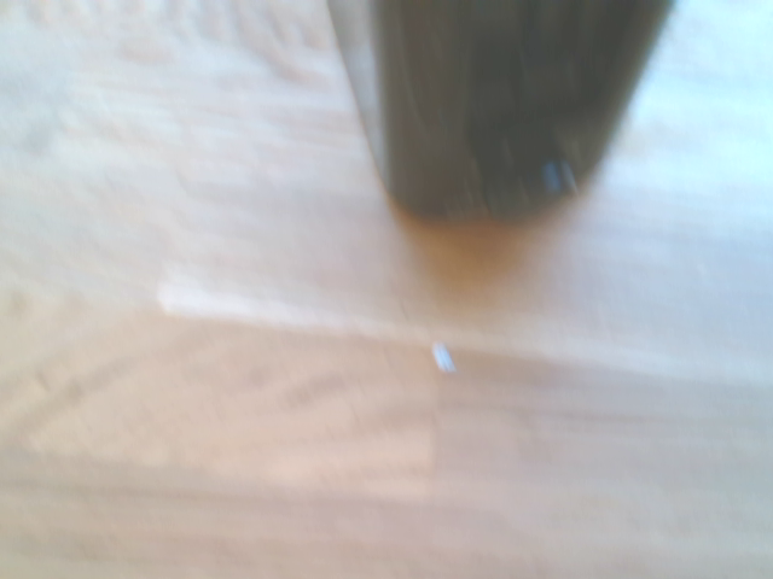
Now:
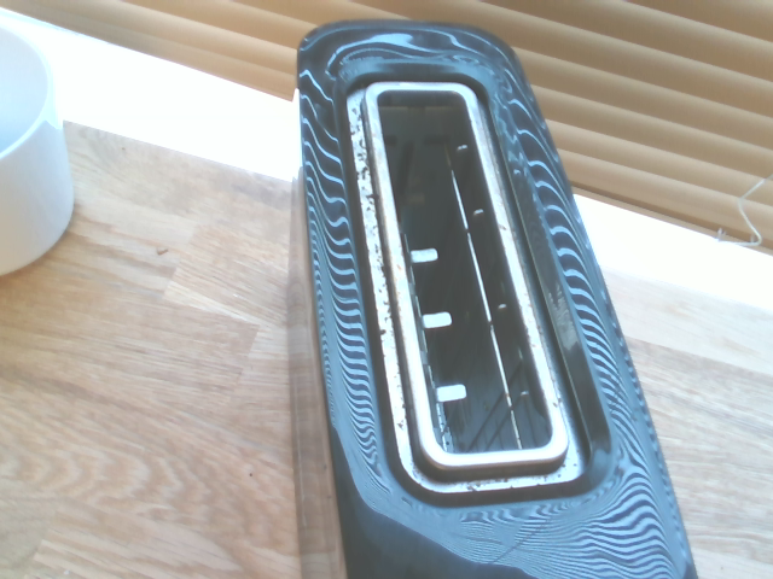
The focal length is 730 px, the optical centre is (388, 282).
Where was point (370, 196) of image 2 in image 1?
out of view
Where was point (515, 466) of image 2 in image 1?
out of view
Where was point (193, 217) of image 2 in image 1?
out of view
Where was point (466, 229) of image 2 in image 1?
out of view
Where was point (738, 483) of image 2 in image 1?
out of view
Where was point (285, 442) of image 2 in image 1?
out of view
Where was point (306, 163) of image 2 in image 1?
out of view
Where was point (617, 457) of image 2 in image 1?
out of view
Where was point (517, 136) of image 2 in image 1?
out of view
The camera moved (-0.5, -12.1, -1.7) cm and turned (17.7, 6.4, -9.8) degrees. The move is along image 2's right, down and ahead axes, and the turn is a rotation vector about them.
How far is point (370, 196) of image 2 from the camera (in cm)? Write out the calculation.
Same point in image 1: out of view, so can't triangulate
Depth by eye ≈ 22.3 cm
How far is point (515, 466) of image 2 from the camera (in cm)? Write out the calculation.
Same point in image 1: out of view, so can't triangulate
Depth by eye ≈ 18.1 cm
